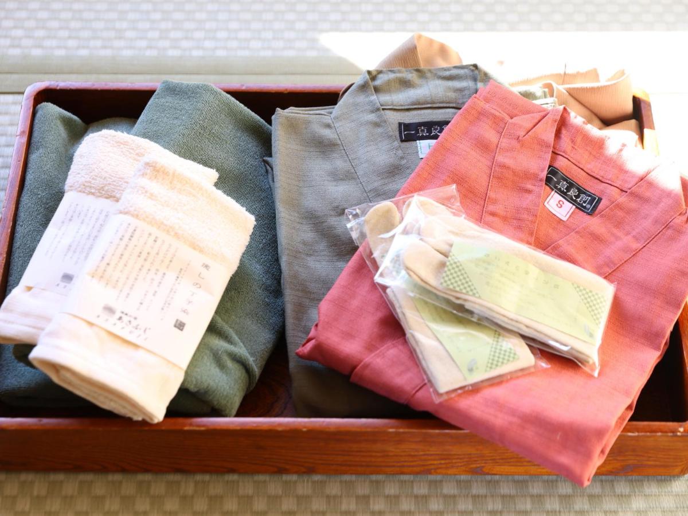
How far from the camera would you say the amenity packet near (436, 316) is in millimeters?
991
Depth to the surface at (269, 333), please. [millimeters]
1073
I'm trying to tell which is farther from the camera, the terry cloth towel near (258, 268) or the cream colored towel near (113, 353).
terry cloth towel
What distance separates the clear plastic bag near (496, 280) from the camera in millimeters?
988
farther from camera: the surface at (428, 103) than the surface at (198, 231)?
Yep.
